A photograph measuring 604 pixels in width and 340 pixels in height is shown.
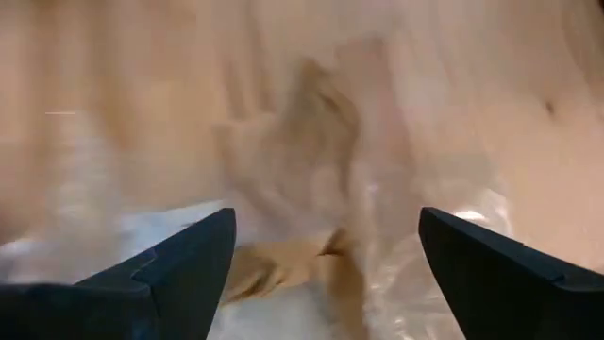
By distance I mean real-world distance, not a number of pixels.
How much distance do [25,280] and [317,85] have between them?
0.220 metres

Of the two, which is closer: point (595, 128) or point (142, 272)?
point (142, 272)

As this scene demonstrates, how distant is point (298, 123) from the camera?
187 millimetres

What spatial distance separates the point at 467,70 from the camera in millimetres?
178

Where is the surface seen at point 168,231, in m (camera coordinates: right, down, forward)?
(-0.082, 0.038, 0.188)

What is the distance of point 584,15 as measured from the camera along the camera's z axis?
173 millimetres

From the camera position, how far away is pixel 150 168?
0.642 feet

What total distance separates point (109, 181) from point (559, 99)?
0.903 ft

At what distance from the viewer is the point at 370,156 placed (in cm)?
17.8

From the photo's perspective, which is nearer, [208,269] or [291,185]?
[208,269]

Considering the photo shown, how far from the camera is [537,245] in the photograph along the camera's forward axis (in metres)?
0.161

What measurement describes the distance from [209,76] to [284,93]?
52 mm

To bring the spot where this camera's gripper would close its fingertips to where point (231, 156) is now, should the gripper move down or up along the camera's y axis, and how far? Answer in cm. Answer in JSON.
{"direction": "up", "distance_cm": 2.8}

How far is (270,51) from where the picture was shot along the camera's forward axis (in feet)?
0.643

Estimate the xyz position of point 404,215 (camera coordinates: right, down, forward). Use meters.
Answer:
(0.058, 0.025, 0.171)

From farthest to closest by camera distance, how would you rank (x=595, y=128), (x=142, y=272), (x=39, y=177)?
(x=39, y=177) > (x=595, y=128) > (x=142, y=272)

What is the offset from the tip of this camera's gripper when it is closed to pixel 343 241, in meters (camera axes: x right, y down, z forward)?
(0.013, 0.021, 0.063)

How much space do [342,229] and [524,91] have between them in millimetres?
130

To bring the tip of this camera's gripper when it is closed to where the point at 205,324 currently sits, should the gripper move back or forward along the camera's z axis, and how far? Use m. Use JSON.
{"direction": "back", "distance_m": 0.028}

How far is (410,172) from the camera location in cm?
17.4

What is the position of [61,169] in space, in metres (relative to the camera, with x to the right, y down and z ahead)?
(-0.161, -0.001, 0.204)

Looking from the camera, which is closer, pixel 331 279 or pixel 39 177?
pixel 331 279

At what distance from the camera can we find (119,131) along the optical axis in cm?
20.2

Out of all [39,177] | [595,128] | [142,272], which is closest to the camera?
[142,272]

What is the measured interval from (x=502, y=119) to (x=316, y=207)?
0.382 feet

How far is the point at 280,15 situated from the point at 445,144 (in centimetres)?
13.1

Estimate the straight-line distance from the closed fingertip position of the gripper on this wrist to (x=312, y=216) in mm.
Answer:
68
